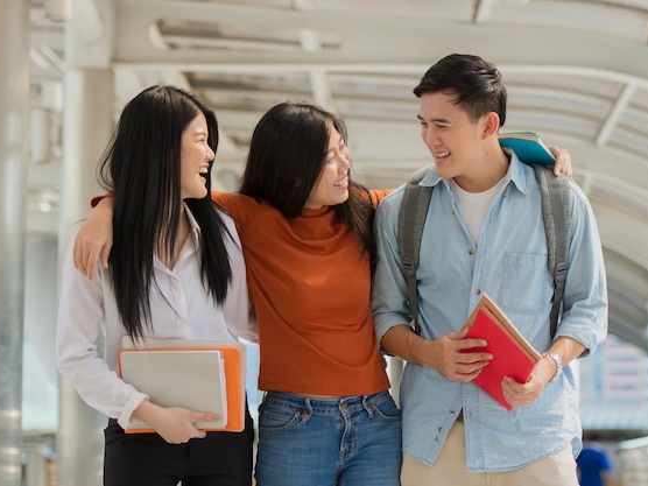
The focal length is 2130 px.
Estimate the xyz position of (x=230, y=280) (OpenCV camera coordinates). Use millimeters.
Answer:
(-287, 114, 6529)

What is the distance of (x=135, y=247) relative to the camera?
6201mm

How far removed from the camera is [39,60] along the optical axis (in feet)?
85.0

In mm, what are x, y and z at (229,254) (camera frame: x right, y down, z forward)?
(-294, 36, 6606)

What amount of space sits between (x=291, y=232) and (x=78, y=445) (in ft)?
42.6

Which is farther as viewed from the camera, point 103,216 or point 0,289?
point 0,289

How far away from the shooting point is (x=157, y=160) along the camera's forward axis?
627 cm

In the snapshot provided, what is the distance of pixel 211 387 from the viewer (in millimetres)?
5899

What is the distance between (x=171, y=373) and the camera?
594cm

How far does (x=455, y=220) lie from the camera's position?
22.5 feet

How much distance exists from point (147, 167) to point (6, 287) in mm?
6416

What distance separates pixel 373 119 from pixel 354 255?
22132 mm

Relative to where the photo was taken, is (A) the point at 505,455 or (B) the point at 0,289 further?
(B) the point at 0,289

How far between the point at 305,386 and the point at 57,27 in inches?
672

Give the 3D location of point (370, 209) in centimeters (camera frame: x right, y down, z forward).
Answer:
(16, -12, 727)

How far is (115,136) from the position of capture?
642 cm

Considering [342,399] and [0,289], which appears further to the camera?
[0,289]

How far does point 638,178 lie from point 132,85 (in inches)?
286

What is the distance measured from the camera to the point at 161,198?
6278 millimetres

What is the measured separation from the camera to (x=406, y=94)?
26.3m

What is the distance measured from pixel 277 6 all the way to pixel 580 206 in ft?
39.7
